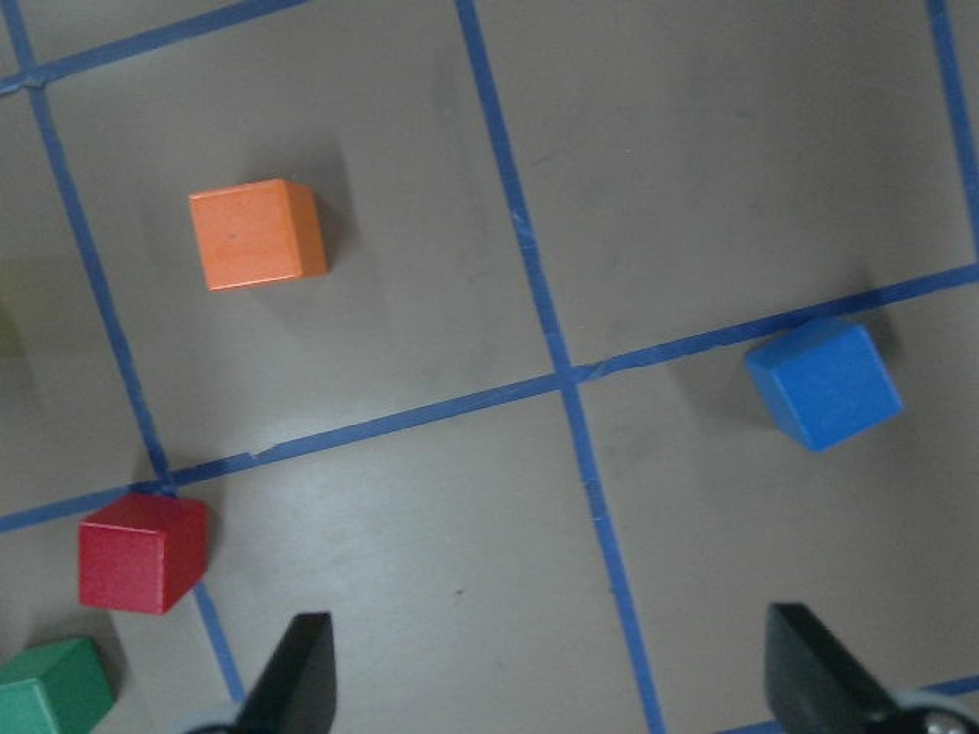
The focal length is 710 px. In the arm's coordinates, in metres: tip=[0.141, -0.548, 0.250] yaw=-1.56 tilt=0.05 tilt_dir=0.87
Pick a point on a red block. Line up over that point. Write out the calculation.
Red block: pixel (144, 543)
Going straight down, the gripper lands at: (532, 433)
Error right in the image ≈ -0.208 m
Error up in the image ≈ -0.048 m
Image right, in the arm's axes = (cos(yaw), sin(yaw)) = (cos(-1.56), sin(-1.56)) = (0.011, -1.000)
Image up, in the arm's axes = (-sin(yaw), cos(yaw)) = (1.000, 0.011)
Move = error right × image right + error up × image up = -0.208 × (0.011, -1.000) + (-0.048) × (1.000, 0.011) = (-0.050, 0.207) m
Target = tip + move = (0.141, -0.548) + (-0.050, 0.207) = (0.091, -0.341) m
Length of the move = √((-0.050)² + 0.207²) = 0.213 m
Lined up already (within 0.02 m)? 0.213 ≥ 0.02, so no
